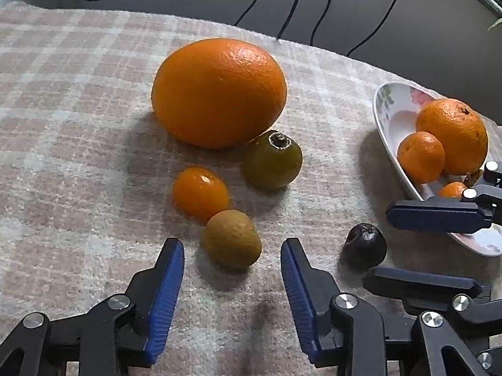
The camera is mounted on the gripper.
Which side of the image would the plate at (392, 109) move toward on its way to the green-brown fruit at (270, 159), the left or the right?
left
Imagine the robot picked up the green-brown fruit at (270, 159) and placed it at the plate at (392, 109). Would it have moved the object closer to the camera or farther from the camera?
farther
Is the green-brown fruit at (270, 159) narrower than a width of 7 cm? Yes or no?
yes
right or left: where does the green-brown fruit at (270, 159) have to go to get to the dark fruit at (365, 247)?
right
